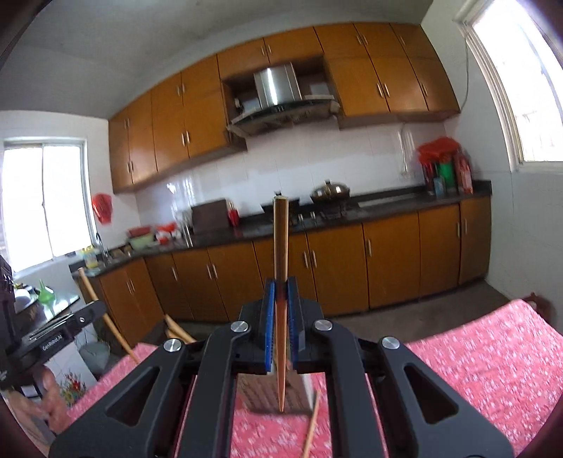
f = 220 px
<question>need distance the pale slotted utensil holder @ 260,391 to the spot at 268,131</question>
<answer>1.97 m</answer>
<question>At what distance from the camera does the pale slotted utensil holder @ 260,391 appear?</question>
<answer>0.28 m</answer>
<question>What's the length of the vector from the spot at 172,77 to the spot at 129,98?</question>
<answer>0.73 m</answer>
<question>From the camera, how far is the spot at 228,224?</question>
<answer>2.06 m</answer>
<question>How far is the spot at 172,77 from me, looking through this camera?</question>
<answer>1.57 m</answer>
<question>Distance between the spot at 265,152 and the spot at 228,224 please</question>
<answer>0.76 m</answer>
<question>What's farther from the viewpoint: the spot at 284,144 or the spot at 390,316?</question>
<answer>the spot at 284,144</answer>
